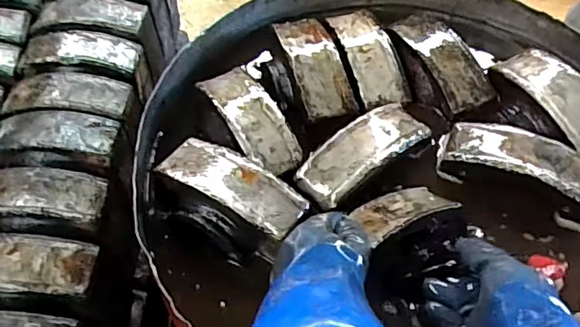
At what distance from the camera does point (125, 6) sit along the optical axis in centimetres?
77.1

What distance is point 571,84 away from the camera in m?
0.591

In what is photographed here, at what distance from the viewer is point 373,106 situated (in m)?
0.627

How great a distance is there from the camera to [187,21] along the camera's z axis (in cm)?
127.7

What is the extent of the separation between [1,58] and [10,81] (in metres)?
0.040

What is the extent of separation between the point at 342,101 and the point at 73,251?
335 mm

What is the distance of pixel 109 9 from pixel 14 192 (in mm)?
308

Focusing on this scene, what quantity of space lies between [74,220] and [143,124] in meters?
0.126

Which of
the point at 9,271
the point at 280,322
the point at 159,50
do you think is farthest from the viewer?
the point at 159,50

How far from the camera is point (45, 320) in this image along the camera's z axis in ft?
1.678

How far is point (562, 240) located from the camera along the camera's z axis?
53.9 cm

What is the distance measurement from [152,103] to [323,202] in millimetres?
230

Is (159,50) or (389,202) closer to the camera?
(389,202)

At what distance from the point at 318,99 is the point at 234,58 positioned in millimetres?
158

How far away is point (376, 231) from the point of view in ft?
1.646

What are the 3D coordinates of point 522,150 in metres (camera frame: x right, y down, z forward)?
(0.239, -0.014, 0.548)

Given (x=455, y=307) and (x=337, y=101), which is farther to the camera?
(x=337, y=101)

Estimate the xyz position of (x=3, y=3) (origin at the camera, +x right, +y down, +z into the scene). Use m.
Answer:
(-0.425, -0.236, 0.790)

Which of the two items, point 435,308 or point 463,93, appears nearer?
point 435,308

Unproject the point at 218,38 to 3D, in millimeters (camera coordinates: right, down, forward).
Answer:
(-92, -160, 685)

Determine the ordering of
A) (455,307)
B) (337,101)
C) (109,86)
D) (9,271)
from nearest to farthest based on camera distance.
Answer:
(455,307)
(9,271)
(337,101)
(109,86)

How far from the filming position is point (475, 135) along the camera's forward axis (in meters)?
0.577

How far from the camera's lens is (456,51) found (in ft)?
2.085
